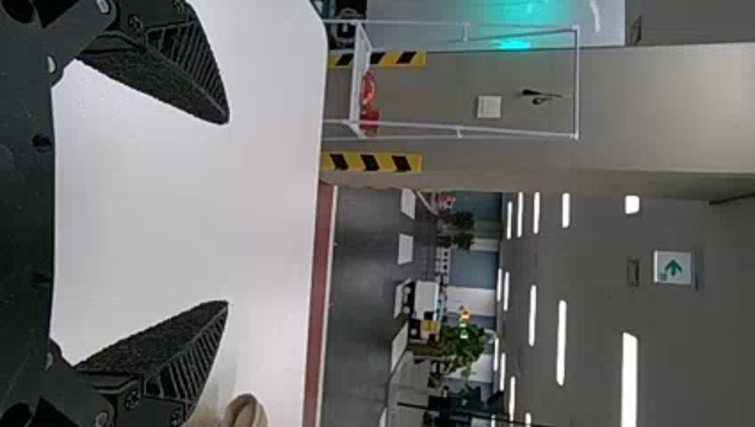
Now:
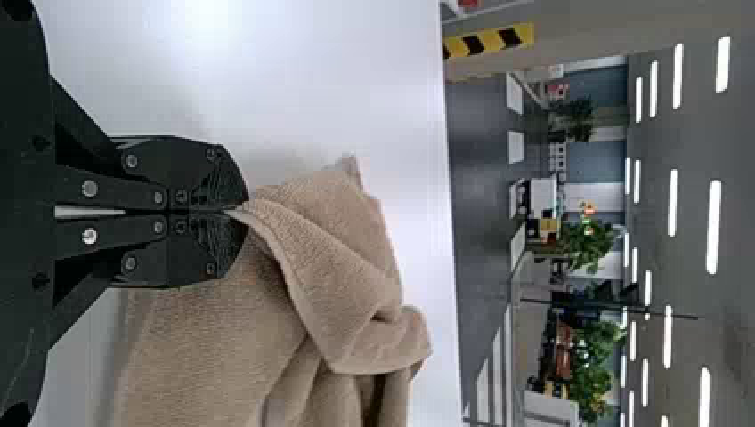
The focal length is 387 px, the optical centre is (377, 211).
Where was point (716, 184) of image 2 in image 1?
[563, 303]
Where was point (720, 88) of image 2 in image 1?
[565, 224]
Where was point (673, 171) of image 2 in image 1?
[533, 287]
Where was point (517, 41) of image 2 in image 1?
[407, 168]
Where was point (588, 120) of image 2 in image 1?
[470, 230]
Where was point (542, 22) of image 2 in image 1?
[429, 156]
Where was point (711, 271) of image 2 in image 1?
[559, 382]
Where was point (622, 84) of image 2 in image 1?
[498, 204]
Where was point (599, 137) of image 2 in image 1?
[478, 247]
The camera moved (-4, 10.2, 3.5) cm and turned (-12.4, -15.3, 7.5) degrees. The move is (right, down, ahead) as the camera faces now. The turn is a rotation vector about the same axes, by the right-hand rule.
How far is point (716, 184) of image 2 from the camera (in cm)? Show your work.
Match in image 1: (563, 303)
Lens distortion: small
Without the rotation = (563, 303) rotated by (12.4, 15.3, -7.5) degrees = (713, 190)
Shift in y = 190 - 184 = 6 px, too small to triangulate
Depth by eye ≈ 506.3 cm
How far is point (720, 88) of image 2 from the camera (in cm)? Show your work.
Match in image 1: (565, 224)
Lens distortion: small
Without the rotation = (565, 224) rotated by (12.4, 15.3, -7.5) degrees = (718, 95)
Shift in y = 95 - 88 = 7 px, too small to triangulate
Depth by eye ≈ 499.4 cm
